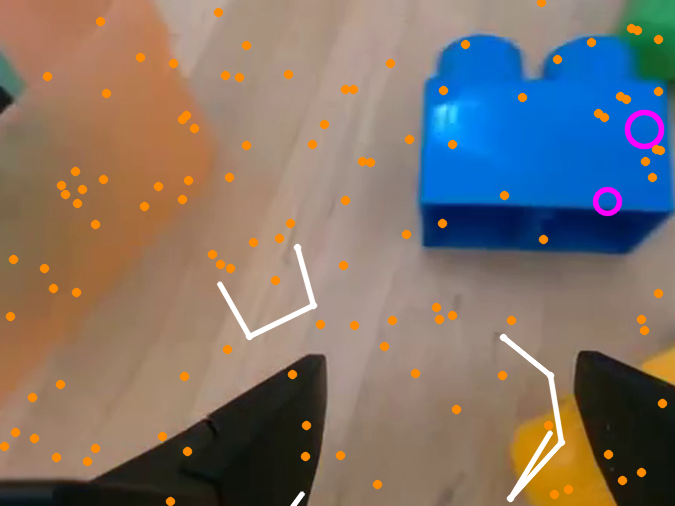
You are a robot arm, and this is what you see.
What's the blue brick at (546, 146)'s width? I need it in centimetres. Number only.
6.6
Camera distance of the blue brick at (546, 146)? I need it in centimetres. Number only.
13.5
